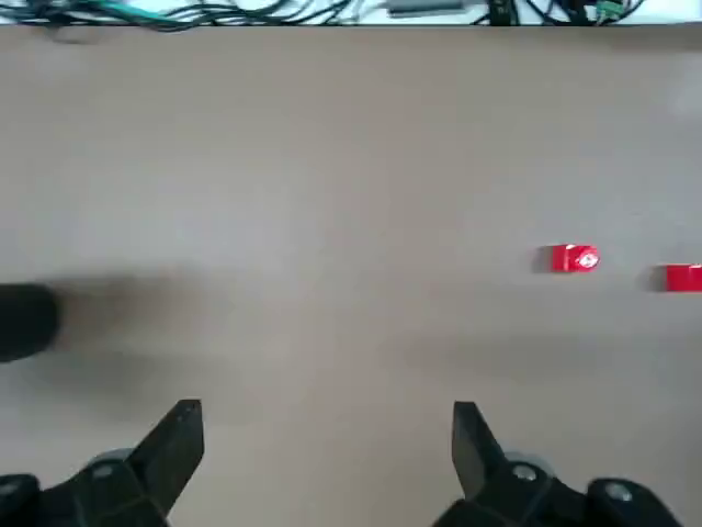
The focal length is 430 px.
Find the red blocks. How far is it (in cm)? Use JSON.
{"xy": [575, 258], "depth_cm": 49.3}
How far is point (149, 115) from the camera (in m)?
0.551
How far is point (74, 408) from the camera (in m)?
0.562
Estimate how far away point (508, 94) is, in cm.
53.1
